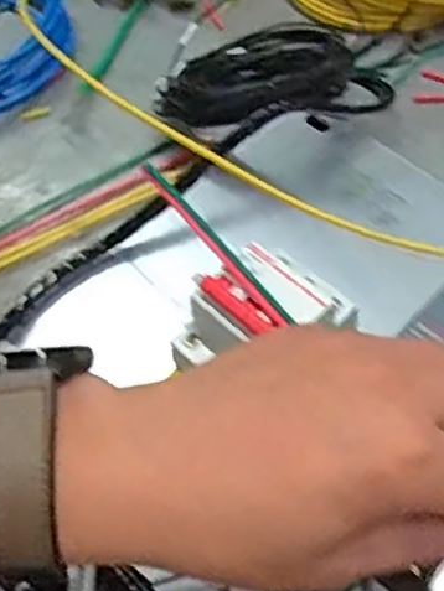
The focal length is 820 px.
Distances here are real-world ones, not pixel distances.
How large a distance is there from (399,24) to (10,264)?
0.329 m

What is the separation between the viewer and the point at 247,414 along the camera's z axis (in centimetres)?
25.7

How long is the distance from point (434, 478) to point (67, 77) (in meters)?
0.435

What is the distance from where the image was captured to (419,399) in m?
0.262

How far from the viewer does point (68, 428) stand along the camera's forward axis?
0.257 metres

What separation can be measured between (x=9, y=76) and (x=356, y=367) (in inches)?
15.96

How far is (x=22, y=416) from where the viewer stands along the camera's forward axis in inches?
10.09

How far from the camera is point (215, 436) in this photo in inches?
9.95

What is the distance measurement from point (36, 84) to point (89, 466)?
1.315ft

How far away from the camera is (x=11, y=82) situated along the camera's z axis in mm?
581

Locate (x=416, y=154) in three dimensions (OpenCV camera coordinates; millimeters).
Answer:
(128, -93, 530)

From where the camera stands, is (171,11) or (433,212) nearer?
(433,212)

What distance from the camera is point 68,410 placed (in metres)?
0.261

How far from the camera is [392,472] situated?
0.248 m

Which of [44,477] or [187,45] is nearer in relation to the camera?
[44,477]

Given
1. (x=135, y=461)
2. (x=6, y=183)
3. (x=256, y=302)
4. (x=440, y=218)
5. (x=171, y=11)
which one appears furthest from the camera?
(x=171, y=11)

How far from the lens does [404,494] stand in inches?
9.91

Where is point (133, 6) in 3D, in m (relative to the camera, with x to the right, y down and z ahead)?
(-0.069, -0.225, 0.644)

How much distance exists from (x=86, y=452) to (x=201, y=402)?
0.039 metres

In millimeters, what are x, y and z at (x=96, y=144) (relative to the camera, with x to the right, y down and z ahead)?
(-85, -102, 561)

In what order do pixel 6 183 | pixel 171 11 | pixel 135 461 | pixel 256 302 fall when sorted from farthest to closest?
pixel 171 11
pixel 6 183
pixel 256 302
pixel 135 461

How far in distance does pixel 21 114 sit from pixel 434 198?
11.35 inches

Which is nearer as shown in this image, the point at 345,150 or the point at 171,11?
the point at 345,150
